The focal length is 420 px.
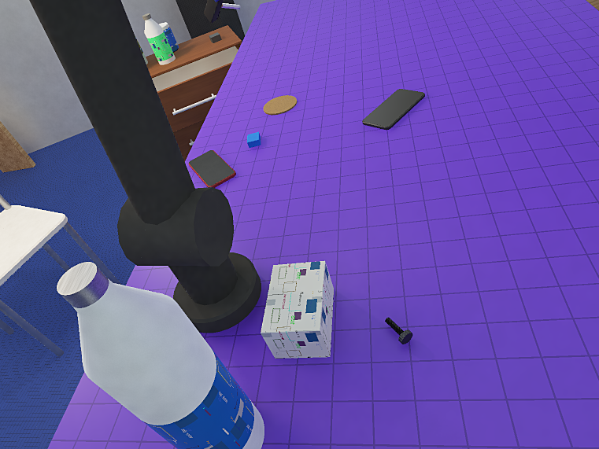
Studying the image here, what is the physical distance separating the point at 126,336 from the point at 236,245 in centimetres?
43.8

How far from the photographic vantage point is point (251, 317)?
628mm

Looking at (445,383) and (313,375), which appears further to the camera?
(313,375)

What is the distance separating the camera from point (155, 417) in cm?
36.2

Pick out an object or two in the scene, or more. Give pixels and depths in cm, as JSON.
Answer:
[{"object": "bottle", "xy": [160, 368], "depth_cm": 32.8}, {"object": "box", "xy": [299, 310], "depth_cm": 53.3}, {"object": "phone", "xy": [212, 169], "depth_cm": 93.7}, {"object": "bolt", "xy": [402, 334], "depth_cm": 52.8}]

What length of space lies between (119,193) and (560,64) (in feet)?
8.045

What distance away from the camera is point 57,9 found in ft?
1.258

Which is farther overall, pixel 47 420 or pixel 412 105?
pixel 47 420

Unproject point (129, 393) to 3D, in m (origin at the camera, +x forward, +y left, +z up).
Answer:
(0.330, 0.134, -0.133)

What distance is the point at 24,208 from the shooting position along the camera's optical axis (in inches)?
73.63

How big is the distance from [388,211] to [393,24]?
841 millimetres

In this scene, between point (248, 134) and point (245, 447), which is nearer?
point (245, 447)

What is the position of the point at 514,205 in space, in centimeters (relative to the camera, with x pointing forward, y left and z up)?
(65.8, -33.7, 3.0)

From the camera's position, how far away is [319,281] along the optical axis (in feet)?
1.833

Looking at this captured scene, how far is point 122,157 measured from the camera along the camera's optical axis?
1.530ft

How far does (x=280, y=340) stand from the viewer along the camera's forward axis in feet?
1.743

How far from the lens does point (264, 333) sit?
52.4 centimetres

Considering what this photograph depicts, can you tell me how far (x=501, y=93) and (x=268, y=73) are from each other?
66.5 cm
